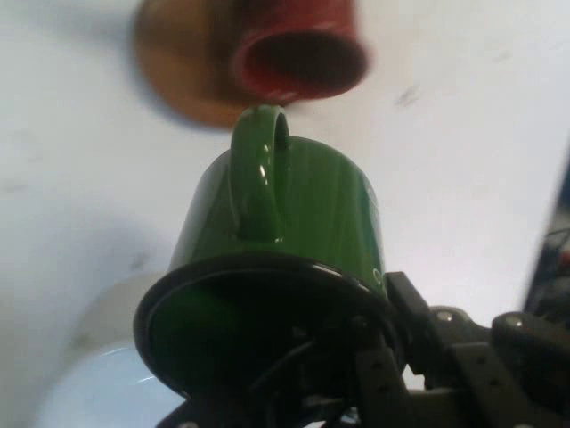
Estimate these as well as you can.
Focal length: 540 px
What's the distance to the surface at <487, 267> from the camera position? Measure in centimeters.

44.9cm

closest to cam between the surface at <71, 398> and the surface at <451, 152>?

the surface at <71, 398>

camera distance: the surface at <134, 378> less than the surface at <484, 189>? Reply YES or NO.

YES

